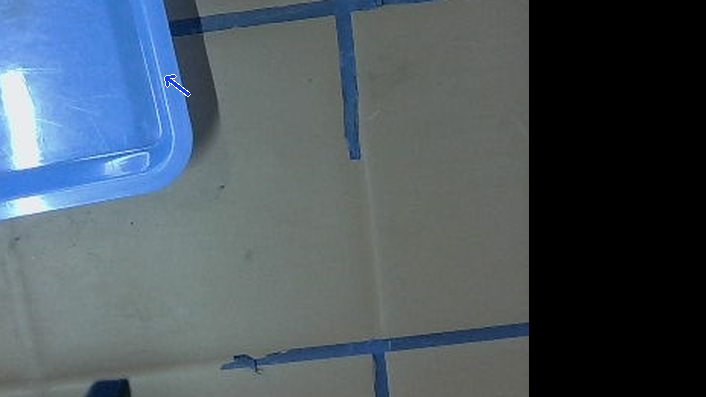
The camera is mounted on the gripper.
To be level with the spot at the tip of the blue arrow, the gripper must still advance 11.1 inches.
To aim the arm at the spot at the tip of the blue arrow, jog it 3.5 inches to the left and 2.5 inches up.
